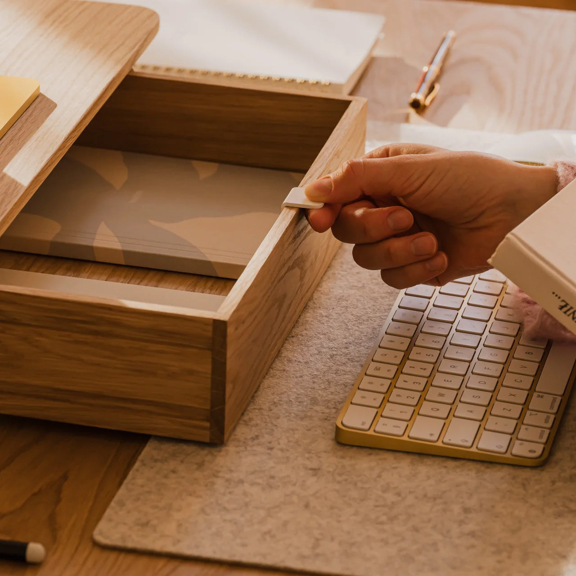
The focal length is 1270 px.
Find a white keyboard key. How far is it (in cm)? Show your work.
Pixel: (461, 432)
Edges: (442, 441), (479, 425)
Span in the image = √((479 − 442)² + (441 − 425)²) = 40 px
Physical span ≈ 2.1 cm
Distance from the camera = focal length × physical span / span in the image = 1270 × 2.1 / 40 = 66.7 cm
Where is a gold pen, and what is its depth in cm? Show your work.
Pixel: (431, 75)
Edges: (416, 109), (452, 30)
Span in the image = √((452 − 416)² + (109 − 30)²) = 87 px
Physical span ≈ 7.2 cm
Distance from the camera = focal length × physical span / span in the image = 1270 × 7.2 / 87 = 105.1 cm
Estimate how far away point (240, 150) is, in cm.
88.3
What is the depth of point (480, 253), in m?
0.783
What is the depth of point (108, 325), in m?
0.635
